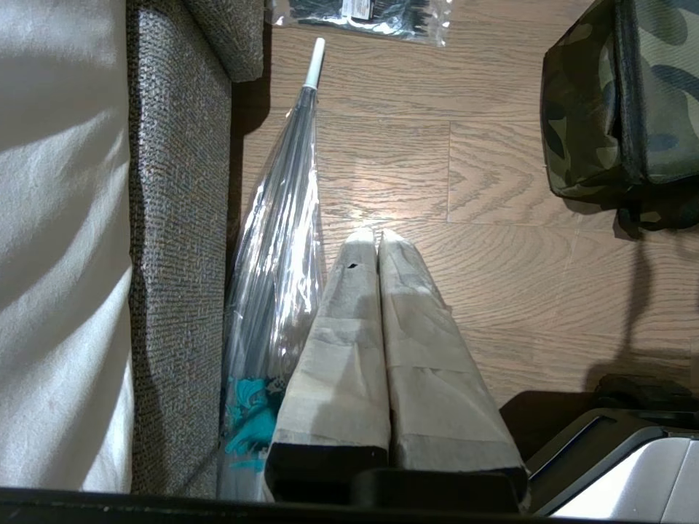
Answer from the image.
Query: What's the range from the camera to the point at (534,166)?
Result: roughly 63.0 centimeters
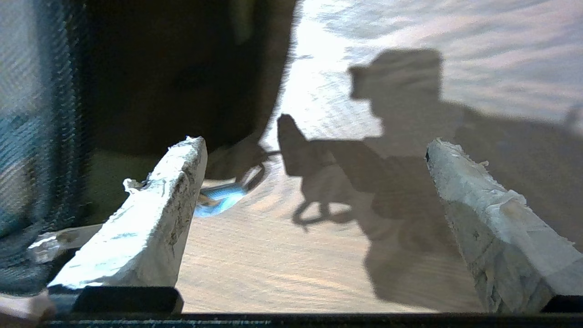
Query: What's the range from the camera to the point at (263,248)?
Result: roughly 30.2 centimeters
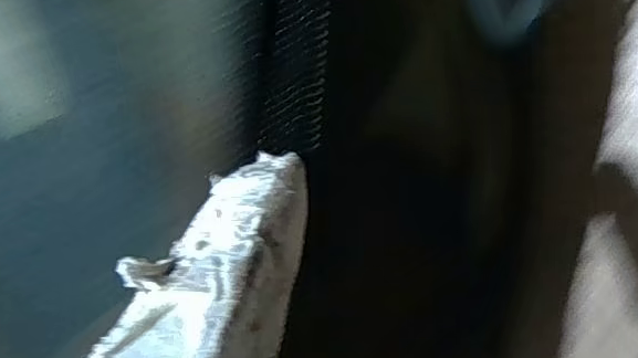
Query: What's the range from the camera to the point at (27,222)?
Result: roughly 19.2 centimeters
